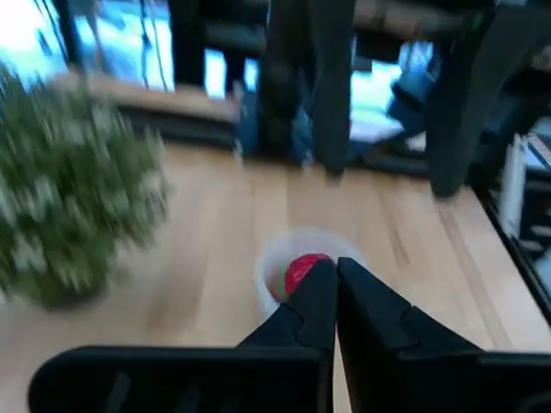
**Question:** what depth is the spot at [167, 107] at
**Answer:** The spot at [167, 107] has a depth from the camera of 0.619 m.

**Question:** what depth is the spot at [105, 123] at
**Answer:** The spot at [105, 123] has a depth from the camera of 0.258 m.

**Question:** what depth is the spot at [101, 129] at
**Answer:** The spot at [101, 129] has a depth from the camera of 0.255 m.

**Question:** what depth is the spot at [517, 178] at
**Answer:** The spot at [517, 178] has a depth from the camera of 0.539 m.

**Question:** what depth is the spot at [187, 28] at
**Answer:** The spot at [187, 28] has a depth from the camera of 0.767 m.

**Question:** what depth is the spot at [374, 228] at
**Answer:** The spot at [374, 228] has a depth from the camera of 0.506 m.

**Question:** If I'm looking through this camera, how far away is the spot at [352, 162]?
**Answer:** Along the camera's viewing axis, the spot at [352, 162] is 0.581 m out.

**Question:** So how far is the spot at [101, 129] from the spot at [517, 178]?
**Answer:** The straight-line distance between the spot at [101, 129] and the spot at [517, 178] is 0.562 m.

